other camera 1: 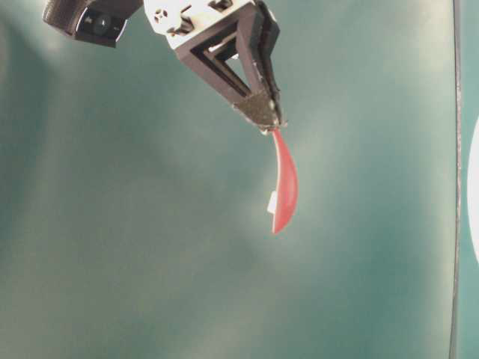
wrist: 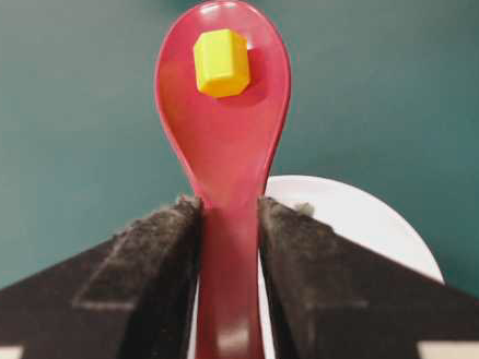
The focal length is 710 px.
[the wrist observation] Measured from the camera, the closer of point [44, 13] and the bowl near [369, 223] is the bowl near [369, 223].
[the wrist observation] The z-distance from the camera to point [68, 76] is 53 centimetres.
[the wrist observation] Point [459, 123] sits 45 centimetres from the camera.
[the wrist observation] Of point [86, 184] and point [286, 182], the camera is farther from point [86, 184].
